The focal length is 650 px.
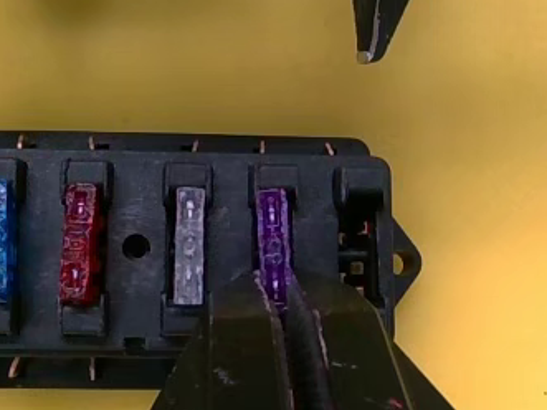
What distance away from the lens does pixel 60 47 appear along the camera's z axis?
14.0 cm

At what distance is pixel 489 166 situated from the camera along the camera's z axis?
147 mm

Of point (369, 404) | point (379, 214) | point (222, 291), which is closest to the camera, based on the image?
point (369, 404)

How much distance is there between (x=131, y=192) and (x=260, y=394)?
0.055 meters

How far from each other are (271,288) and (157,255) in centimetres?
2.1

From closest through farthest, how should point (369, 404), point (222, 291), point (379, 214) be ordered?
point (369, 404) → point (222, 291) → point (379, 214)

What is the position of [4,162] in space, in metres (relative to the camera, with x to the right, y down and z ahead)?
(-0.045, -0.007, 0.106)

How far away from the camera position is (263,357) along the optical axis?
0.232 feet

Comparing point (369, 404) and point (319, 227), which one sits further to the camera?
point (319, 227)

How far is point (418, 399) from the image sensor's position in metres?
0.069

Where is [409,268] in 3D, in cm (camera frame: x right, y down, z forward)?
(2.7, 1.3, 13.4)

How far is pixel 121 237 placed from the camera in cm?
10.9

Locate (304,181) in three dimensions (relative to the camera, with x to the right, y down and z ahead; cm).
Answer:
(0.5, -0.4, 11.4)

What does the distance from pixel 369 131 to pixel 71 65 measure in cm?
6.7

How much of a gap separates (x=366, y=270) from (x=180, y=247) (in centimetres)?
3.4

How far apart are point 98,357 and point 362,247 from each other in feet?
0.174

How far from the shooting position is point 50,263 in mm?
107

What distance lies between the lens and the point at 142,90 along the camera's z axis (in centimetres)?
14.1

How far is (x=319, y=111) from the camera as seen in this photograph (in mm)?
144

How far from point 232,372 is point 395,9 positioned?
0.079 m

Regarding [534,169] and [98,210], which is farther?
[534,169]

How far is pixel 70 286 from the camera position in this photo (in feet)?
0.328

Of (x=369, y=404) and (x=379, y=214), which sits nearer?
(x=369, y=404)
